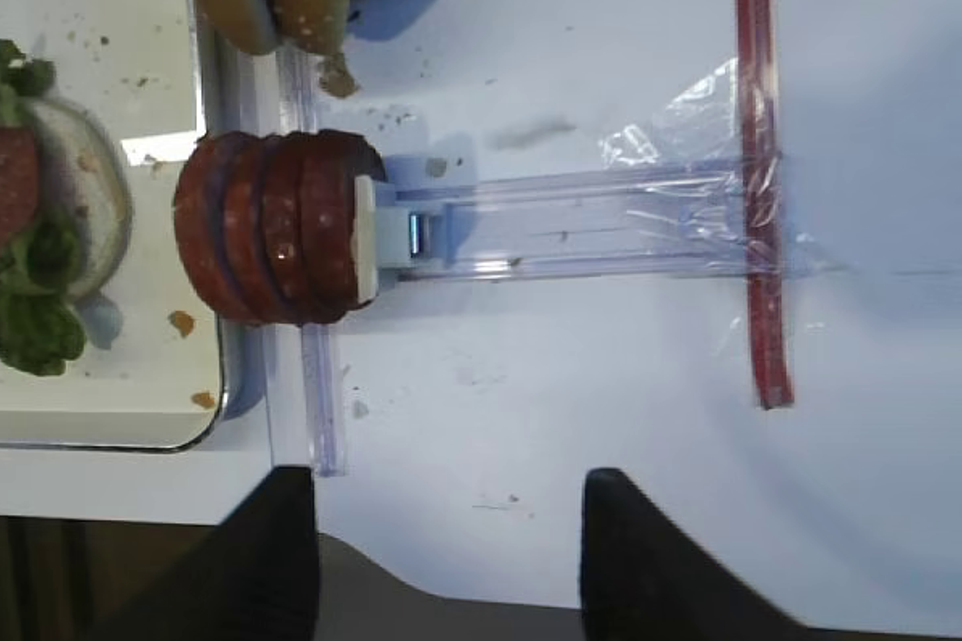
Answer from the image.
Query: How far in front of the end effector tip, along its axis, is the tray @ [126, 45]? [cm]
Result: around 23.4 cm
Query: pointing at the tray @ [126, 45]: required horizontal and vertical move
[cm]
Result: left 12.9 cm, up 5.0 cm
